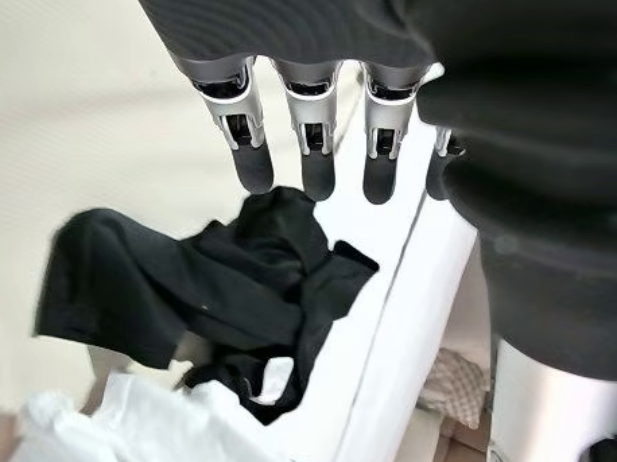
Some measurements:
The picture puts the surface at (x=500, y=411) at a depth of 73mm.
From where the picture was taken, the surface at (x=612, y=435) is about 61mm away.
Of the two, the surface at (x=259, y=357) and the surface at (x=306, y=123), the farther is the surface at (x=259, y=357).
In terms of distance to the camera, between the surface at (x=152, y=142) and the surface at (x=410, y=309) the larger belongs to the surface at (x=410, y=309).
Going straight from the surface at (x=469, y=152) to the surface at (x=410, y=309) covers 1000mm.
